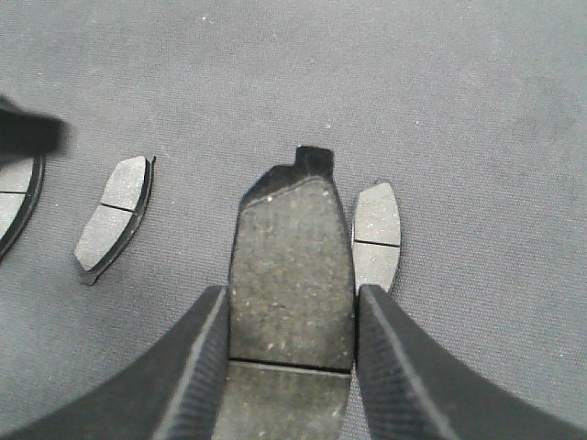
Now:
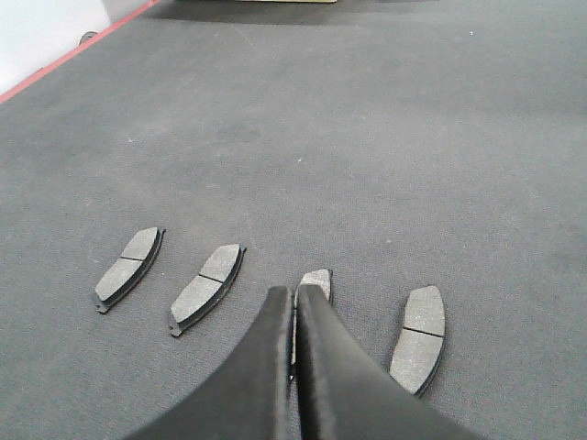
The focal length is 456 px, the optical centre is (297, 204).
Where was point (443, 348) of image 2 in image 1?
[400, 258]
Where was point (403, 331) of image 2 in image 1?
[354, 245]
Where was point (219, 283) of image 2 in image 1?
[129, 213]
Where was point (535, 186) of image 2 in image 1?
[497, 26]
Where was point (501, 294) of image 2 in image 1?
[461, 180]
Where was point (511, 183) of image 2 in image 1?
[469, 25]
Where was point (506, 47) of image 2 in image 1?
out of view
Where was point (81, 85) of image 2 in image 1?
out of view
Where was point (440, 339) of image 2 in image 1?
[397, 249]
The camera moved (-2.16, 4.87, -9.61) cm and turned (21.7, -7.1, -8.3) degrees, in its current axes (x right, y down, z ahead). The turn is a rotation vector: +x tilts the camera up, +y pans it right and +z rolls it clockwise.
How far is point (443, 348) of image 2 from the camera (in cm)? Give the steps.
Same point in image 1: (400, 258)
Lens distortion: small
Without the rotation = (400, 258) rotated by (-21.7, 7.1, 8.3) degrees = (456, 480)
Parallax in y = 480 - 348 = 132 px
Pixels from centre = 480 - 204 = 276 px
Depth = (focal length * move down - pixels from centre * move ahead) / parallax = (456 * 4.87 - 276 * (-9.61)) / 132 = (2220.72 - (-2652.36)) / 132 = 4873.08 / 132 = 36.9 cm
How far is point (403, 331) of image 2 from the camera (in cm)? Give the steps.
Same point in image 1: (354, 245)
Lens distortion: small
Without the rotation = (354, 245) rotated by (-21.7, 7.1, 8.3) degrees = (402, 452)
Parallax in y = 452 - 331 = 121 px
Pixels from centre = 452 - 204 = 248 px
Depth = (focal length * move down - pixels from centre * move ahead) / parallax = (456 * 4.87 - 248 * (-9.61)) / 121 = (2220.72 - (-2383.28)) / 121 = 4604 / 121 = 38.0 cm
